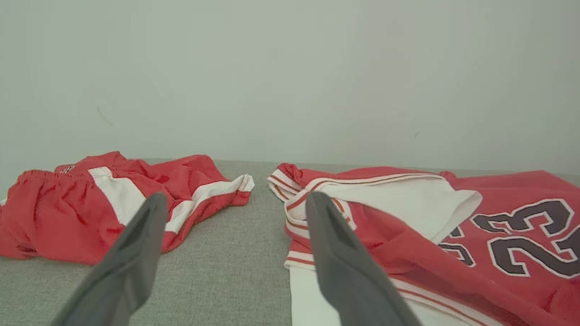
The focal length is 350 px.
(1) I'm wondering how far the point at x=300, y=27 is from the point at x=443, y=321. Give it in centimetres. Answer in a sentence.
Solution: The point at x=443, y=321 and the point at x=300, y=27 sit about 46.0cm from each other.
(2) I'm wondering how far the point at x=76, y=133 is from the point at x=173, y=70. Give it in centimetres. Answer in a sentence.
Solution: The point at x=173, y=70 and the point at x=76, y=133 sit about 22.3cm from each other.
(3) I'm wondering how far the point at x=191, y=45 is from the point at x=415, y=155. Give it in centimetres. Answer in a sentence.
Solution: The point at x=415, y=155 and the point at x=191, y=45 sit about 43.8cm from each other.
